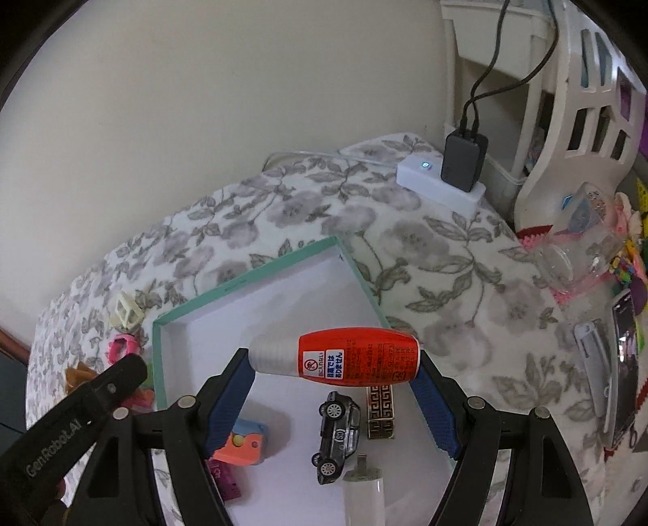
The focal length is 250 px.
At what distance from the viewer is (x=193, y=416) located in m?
0.063

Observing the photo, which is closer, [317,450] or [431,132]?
[317,450]

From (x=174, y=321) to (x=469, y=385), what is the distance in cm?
30.7

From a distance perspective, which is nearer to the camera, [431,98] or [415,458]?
[415,458]

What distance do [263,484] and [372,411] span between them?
0.388 ft

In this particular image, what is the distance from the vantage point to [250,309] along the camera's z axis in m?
0.247

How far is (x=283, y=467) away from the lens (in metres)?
0.152

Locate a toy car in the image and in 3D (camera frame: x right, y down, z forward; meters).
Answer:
(338, 437), at (0.010, 0.118, 0.139)

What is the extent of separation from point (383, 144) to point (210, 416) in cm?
43.1

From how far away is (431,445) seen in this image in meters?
0.142

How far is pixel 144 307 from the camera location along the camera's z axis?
0.940 ft

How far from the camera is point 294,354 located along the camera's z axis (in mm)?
99

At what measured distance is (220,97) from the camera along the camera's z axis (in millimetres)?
309

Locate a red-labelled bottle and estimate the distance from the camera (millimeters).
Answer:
(336, 358), 97 millimeters

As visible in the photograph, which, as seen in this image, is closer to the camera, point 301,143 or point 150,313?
point 150,313

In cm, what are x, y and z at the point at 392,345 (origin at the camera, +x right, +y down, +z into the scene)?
(2.9, 3.4, 9.7)

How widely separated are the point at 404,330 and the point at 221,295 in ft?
0.608

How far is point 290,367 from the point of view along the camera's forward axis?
99 millimetres

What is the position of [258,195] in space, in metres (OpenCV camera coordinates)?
(-0.098, -0.103, 0.360)
